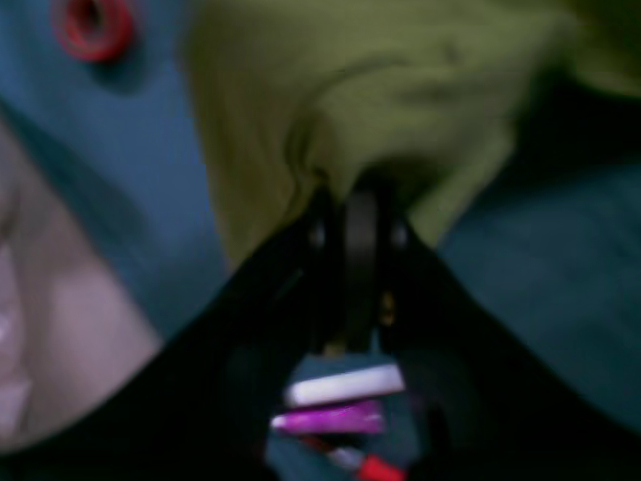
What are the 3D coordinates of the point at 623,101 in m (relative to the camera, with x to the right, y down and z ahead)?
(0.150, -0.069, 0.182)

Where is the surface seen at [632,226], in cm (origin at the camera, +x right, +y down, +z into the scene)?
(16.5, -0.7, 19.4)

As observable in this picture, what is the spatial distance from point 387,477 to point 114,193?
27.8cm

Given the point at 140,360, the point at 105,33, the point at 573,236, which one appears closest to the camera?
the point at 573,236

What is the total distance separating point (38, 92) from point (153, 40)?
0.340ft

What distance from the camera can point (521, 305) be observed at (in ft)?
0.73

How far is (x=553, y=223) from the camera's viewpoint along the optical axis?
0.21 meters

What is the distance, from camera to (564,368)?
0.730 feet

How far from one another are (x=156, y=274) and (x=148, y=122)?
0.356 ft

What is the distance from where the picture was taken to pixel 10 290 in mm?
346

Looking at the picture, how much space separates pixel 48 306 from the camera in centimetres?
34.4

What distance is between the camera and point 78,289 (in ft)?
1.08

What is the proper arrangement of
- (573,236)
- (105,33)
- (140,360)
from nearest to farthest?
1. (573,236)
2. (105,33)
3. (140,360)

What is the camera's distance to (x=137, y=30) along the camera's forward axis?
10.27 inches

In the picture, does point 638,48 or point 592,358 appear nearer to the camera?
point 638,48

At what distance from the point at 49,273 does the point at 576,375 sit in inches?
15.39

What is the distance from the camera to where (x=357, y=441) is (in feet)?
0.92

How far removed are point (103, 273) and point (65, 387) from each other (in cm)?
12.5

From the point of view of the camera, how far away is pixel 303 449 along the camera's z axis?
11.69 inches

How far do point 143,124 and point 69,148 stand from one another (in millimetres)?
67

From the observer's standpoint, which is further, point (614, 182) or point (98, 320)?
point (98, 320)

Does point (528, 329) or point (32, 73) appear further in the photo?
point (32, 73)

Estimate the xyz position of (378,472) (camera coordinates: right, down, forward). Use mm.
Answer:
(41, 161, 268)
